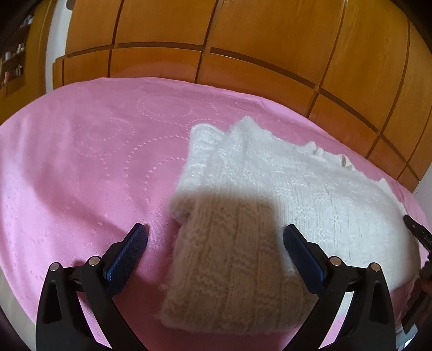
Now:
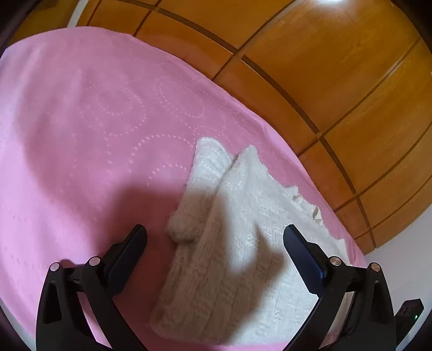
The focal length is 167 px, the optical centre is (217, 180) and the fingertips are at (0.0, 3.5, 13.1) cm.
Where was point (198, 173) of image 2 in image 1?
[191, 155]
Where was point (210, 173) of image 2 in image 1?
[204, 150]
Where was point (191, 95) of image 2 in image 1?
[176, 100]
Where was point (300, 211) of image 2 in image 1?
[324, 162]
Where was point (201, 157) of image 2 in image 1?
[192, 142]
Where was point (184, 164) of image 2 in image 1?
[181, 155]
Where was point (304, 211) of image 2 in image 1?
[330, 162]
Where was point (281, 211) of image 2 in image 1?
[298, 164]
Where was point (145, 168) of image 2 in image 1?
[141, 170]
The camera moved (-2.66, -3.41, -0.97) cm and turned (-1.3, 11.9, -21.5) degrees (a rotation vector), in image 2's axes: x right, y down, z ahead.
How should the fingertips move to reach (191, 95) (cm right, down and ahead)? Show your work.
In image 1: (176, 100)
Lens distortion: too large to triangulate
Depth by eye ~ 29.5 cm
Right of the camera ~ -5.1 cm
Down from the camera ~ -16.6 cm
From the fingertips = (right, down, depth) - fingertips = (-5.1, -16.6, 29.5) - (0.0, 3.5, 13.1) = (-5.1, -20.1, 16.4) cm
Would closing now pinch that exact spot? no
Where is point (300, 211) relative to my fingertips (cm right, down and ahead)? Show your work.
In image 1: (324, 162)
Lens distortion: large, but it mostly cancels out here
Corrected for the turn = (324, 162) rotated by (1.3, -11.9, 21.5) degrees = (281, 191)
Parallax in y = 191 - 211 = -20 px
Pixels from centre = 191 - 180 = 11 px
Depth = (focal length * move down - pixels from centre * move ahead) / parallax = (167 * (-3.41) - 11 * (-0.97)) / (-20) = (-569.47 - (-10.67)) / (-20) = -558.8 / (-20) = 27.9 cm
Right of the camera ~ 15.2 cm
Down from the camera ~ 5.7 cm
From the fingertips = (right, down, depth) - fingertips = (15.2, 5.7, 27.9) - (0.0, 3.5, 13.1) = (15.2, 2.2, 14.8) cm
Would closing now pinch that exact spot? no
